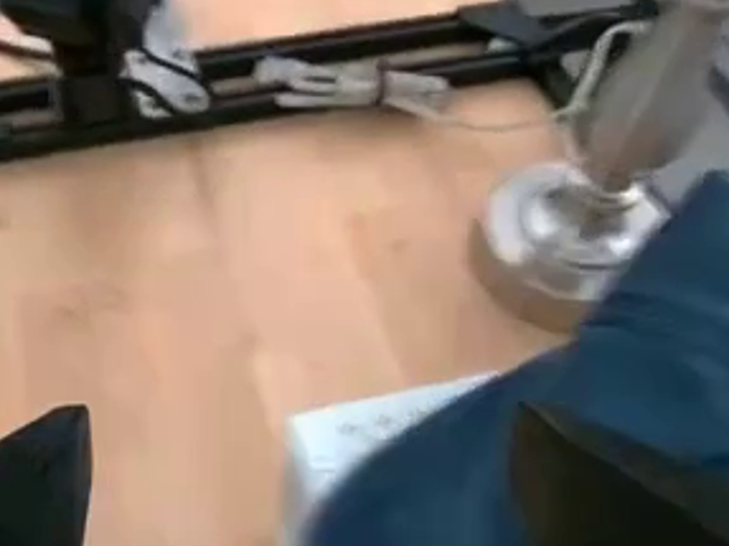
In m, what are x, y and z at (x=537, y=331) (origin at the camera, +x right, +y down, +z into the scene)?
(0.110, 0.039, 0.571)

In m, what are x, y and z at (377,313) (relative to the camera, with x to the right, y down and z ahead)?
(0.006, 0.028, 0.560)

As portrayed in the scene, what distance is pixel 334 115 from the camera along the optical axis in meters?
0.671

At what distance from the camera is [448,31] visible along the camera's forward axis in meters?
0.728

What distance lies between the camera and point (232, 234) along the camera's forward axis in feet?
1.913

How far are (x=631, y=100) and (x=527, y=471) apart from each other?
1.366 feet

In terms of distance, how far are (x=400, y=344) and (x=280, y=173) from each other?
168mm

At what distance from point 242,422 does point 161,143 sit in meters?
0.249

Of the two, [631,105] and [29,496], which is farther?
[631,105]

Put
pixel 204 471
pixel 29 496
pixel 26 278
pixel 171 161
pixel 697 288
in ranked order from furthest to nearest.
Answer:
pixel 171 161
pixel 26 278
pixel 204 471
pixel 697 288
pixel 29 496

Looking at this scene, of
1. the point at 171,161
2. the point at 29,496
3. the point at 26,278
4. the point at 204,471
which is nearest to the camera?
the point at 29,496

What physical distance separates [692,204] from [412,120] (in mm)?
413

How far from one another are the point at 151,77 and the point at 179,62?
3.4 cm

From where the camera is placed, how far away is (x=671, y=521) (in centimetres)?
7.8

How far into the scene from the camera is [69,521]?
9.0 cm

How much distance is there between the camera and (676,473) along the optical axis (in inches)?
3.50

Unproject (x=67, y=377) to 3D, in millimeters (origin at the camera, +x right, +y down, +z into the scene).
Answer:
(-188, 66, 494)

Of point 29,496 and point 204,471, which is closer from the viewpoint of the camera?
point 29,496

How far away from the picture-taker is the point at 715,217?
27.7 centimetres

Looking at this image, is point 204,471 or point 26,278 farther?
point 26,278

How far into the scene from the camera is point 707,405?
9.94 inches

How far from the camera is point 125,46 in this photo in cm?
58.3

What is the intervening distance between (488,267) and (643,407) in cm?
32.8
